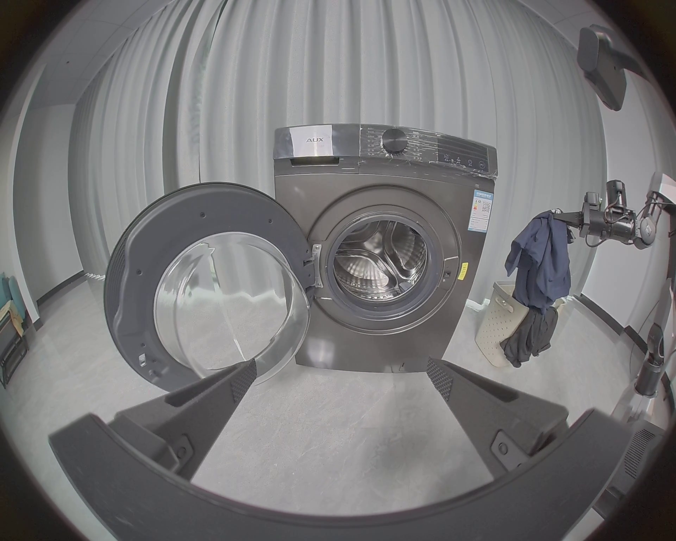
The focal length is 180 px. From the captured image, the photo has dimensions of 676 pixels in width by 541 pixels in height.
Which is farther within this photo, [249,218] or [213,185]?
[249,218]

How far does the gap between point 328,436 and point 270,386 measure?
29.8 cm

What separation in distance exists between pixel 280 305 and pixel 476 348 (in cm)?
99.9

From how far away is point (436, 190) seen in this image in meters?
0.400

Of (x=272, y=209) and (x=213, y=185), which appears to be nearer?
(x=213, y=185)

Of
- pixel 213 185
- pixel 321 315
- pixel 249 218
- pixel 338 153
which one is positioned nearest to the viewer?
pixel 213 185

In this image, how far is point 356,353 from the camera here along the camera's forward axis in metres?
0.645

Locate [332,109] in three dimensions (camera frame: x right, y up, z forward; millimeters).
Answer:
(-26, 809, 739)

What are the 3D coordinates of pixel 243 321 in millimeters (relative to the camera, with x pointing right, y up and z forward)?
(-198, -108, 349)

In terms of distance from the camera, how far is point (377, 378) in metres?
0.673

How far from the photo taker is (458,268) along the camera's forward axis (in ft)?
1.568

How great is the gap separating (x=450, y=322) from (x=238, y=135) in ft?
4.401

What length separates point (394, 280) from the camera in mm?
837

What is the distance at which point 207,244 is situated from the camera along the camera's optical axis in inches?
10.11

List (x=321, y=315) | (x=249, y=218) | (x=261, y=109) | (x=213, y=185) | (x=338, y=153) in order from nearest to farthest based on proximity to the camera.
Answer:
(x=213, y=185) < (x=249, y=218) < (x=338, y=153) < (x=321, y=315) < (x=261, y=109)

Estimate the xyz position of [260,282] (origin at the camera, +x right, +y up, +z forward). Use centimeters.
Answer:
(-15.9, -2.6, 35.7)

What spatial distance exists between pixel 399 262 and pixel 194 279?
29.76 inches

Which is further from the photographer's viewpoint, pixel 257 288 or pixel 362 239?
pixel 362 239

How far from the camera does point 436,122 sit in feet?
2.470

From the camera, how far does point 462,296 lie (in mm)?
510

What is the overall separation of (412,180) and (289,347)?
0.497 m

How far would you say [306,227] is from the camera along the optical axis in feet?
1.566

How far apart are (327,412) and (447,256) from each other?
0.650 m
